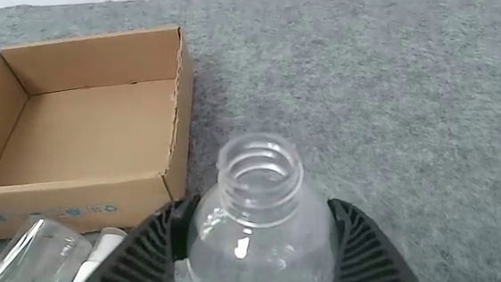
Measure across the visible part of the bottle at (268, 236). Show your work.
Real size ~ 4.3 cm
Opposite edges: (188, 236), (335, 236)
Size in the image = 335 - 188 = 147 px
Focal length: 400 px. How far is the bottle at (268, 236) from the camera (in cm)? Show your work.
Distance = focal length * real size / size in the image = 400 * 4.3 / 147 = 11.7 cm
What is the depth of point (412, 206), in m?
0.264
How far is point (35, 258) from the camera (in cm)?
23.1
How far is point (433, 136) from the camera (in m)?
0.302
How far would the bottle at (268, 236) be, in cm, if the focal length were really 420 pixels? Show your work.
Distance = focal length * real size / size in the image = 420 * 4.3 / 147 = 12.3 cm
